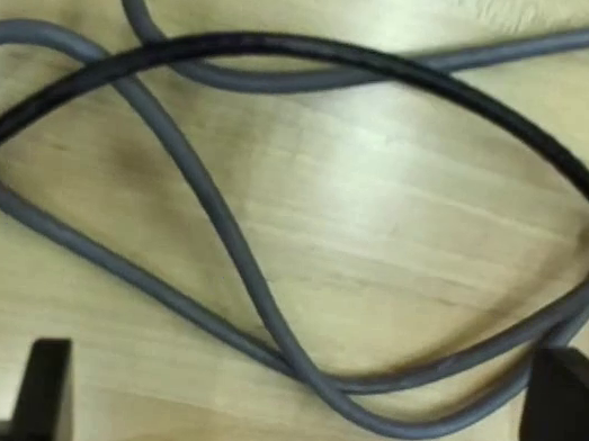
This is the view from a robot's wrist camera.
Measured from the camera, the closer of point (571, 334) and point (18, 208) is point (18, 208).
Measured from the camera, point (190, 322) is 9.7 inches away.
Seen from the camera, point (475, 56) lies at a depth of 9.5 inches.
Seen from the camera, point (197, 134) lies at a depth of 9.1 inches.
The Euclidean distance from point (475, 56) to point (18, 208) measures 5.2 inches.
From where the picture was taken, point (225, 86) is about 8.8 inches away.
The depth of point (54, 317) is 9.2 inches.
